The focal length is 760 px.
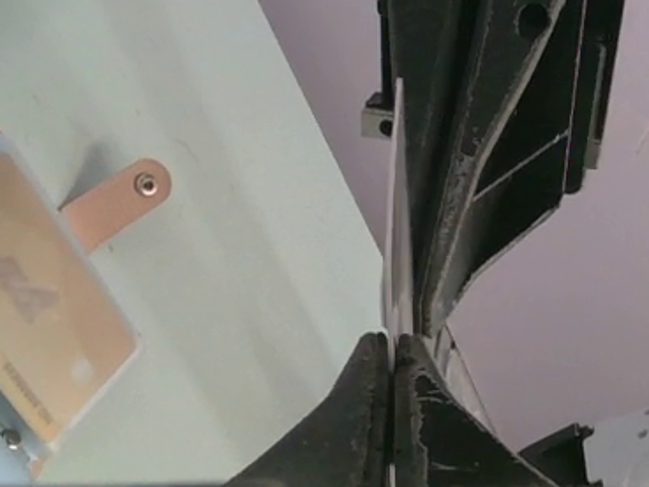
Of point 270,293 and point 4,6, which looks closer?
point 4,6

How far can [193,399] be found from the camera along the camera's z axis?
0.355 metres

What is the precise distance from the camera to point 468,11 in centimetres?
19.1

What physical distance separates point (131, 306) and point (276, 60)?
298 millimetres

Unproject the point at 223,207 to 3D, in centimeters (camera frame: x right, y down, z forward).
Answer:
(-5.6, -2.0, 43.9)

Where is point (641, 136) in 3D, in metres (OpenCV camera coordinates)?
(0.271, -0.091, 0.626)

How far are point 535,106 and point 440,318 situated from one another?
73 mm

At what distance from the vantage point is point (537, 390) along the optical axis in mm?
770

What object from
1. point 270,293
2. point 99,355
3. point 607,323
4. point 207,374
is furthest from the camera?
point 607,323

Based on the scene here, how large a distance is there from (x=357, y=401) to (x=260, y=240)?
365mm

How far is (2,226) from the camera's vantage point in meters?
0.261

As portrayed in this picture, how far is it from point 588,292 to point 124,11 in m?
0.492

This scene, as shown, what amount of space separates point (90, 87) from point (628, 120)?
1.475ft

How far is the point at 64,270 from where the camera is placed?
279mm

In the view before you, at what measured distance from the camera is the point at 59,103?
338 millimetres

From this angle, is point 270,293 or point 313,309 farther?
point 313,309

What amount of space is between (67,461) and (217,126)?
241 mm

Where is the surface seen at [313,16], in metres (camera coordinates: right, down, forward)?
(-0.008, -0.189, 0.640)

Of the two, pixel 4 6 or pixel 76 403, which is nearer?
pixel 76 403

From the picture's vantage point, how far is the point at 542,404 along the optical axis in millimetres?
778

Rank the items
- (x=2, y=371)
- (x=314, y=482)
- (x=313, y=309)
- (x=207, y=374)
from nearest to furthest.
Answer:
(x=314, y=482) → (x=2, y=371) → (x=207, y=374) → (x=313, y=309)

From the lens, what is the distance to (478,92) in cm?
18.4

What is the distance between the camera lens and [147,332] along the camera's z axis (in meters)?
0.342
